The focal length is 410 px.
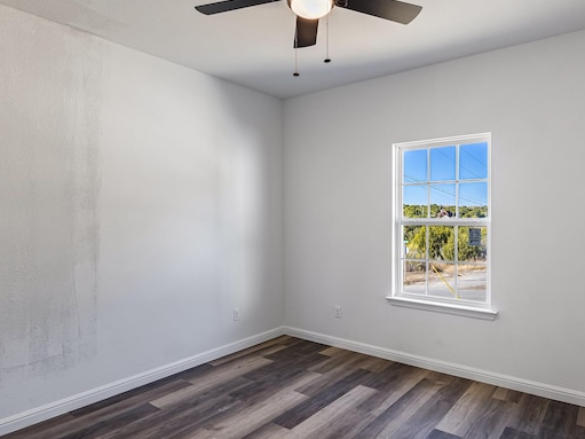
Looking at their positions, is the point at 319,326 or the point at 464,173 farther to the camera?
the point at 319,326

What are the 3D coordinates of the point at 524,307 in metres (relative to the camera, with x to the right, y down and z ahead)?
(1.80, 0.68, 3.17)

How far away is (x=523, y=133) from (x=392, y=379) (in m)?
2.24

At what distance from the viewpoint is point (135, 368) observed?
11.1ft

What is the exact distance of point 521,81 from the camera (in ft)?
10.4

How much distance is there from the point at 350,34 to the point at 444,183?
155 centimetres

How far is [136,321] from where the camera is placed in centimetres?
337

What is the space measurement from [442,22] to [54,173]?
2861 mm

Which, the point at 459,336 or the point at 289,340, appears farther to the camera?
the point at 289,340

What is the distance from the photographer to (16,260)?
107 inches

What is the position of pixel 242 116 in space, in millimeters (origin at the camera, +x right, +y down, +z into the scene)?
(-521, -1070, 4286)

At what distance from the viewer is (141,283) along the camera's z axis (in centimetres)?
340

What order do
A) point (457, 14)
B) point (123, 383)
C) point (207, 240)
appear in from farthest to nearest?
point (207, 240)
point (123, 383)
point (457, 14)

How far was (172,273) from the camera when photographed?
3624mm

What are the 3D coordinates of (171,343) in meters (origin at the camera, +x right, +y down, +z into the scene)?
(-1.05, 1.07, 3.62)

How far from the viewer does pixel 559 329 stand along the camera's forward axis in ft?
9.93

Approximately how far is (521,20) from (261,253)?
3.11 metres

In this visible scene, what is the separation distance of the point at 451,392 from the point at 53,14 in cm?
392

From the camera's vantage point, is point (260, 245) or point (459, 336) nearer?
point (459, 336)

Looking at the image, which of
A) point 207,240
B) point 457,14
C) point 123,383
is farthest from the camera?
point 207,240

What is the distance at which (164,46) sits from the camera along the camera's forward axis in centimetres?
324

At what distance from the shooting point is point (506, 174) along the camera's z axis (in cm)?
325

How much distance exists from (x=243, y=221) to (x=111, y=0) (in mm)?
2316
